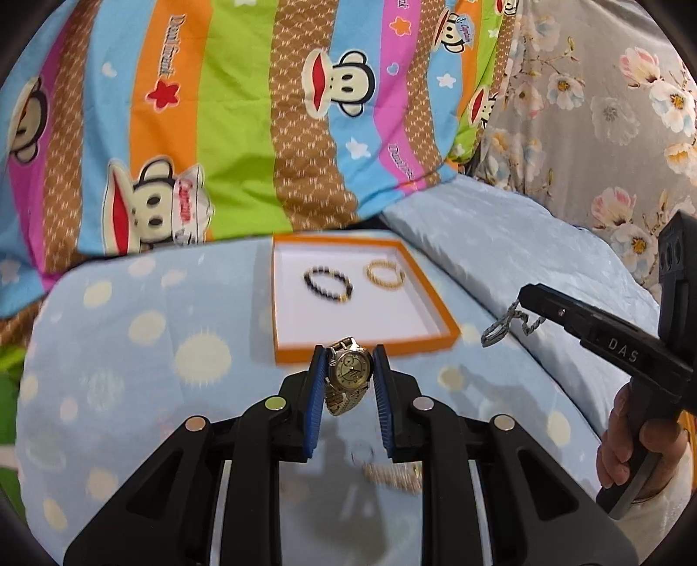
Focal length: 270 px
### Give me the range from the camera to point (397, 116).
Approximately 62 cm

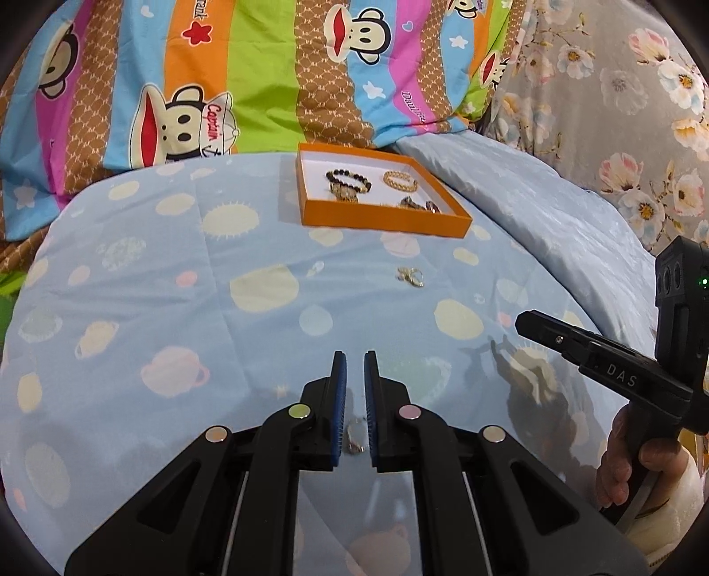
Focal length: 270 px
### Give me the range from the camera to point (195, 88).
Approximately 33 cm

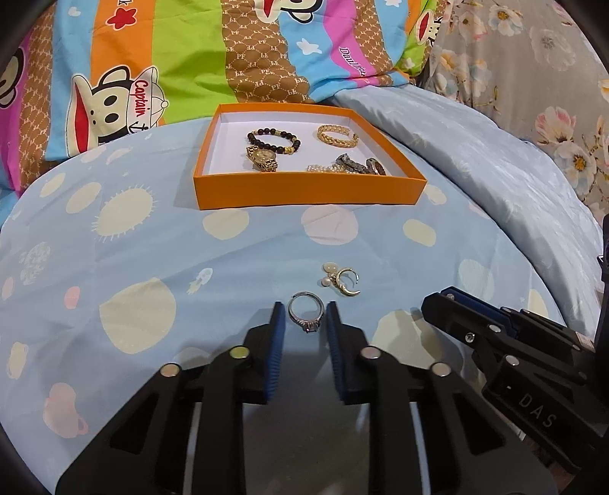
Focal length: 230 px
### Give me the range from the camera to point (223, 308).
Approximately 12 cm

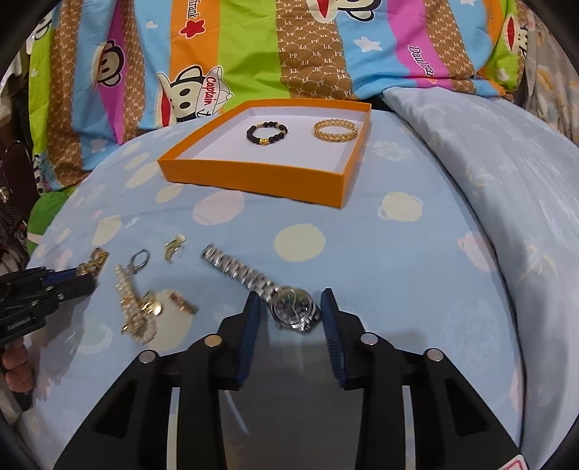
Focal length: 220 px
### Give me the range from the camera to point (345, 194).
Approximately 16 cm

